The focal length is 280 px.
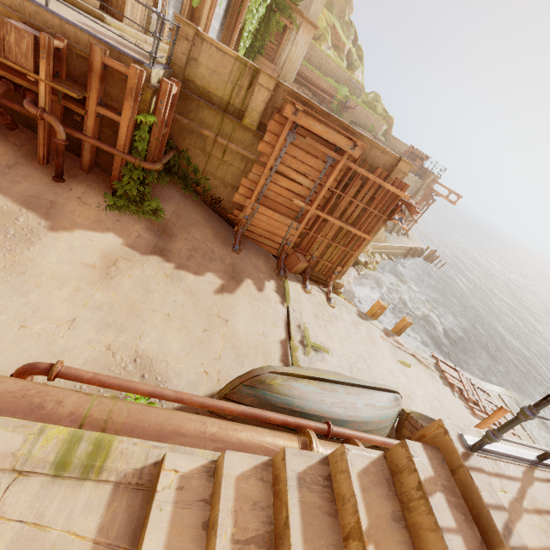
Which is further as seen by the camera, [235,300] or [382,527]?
[235,300]

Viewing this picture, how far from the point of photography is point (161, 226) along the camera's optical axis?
771 centimetres

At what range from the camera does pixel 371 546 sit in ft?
6.43

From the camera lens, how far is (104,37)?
6.36 metres

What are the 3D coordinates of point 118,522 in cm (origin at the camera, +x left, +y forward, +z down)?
(122, 213, 191)

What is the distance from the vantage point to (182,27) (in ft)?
23.1

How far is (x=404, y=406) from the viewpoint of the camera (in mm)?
9195

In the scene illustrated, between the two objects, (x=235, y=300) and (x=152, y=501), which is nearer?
(x=152, y=501)

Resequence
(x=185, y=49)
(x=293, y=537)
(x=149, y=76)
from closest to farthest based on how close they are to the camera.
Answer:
(x=293, y=537)
(x=149, y=76)
(x=185, y=49)

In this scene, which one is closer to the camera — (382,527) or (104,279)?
(382,527)

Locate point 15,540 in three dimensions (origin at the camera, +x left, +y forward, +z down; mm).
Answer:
(1744, 1845, 1784)

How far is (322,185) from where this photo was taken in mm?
9383

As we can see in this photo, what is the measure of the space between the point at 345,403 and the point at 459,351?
68.7 ft

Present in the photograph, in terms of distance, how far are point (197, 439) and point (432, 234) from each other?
2791 inches

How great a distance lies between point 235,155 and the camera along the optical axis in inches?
351

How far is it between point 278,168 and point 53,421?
8325 millimetres

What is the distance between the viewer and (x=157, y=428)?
3357 millimetres

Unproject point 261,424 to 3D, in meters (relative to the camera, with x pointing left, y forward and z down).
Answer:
(0.24, 4.86, 2.64)

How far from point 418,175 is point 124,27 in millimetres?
27830

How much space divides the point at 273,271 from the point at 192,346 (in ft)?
15.5

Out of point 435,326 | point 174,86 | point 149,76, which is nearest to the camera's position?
point 149,76

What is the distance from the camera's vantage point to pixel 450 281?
3744 cm

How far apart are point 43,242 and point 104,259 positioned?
107 centimetres
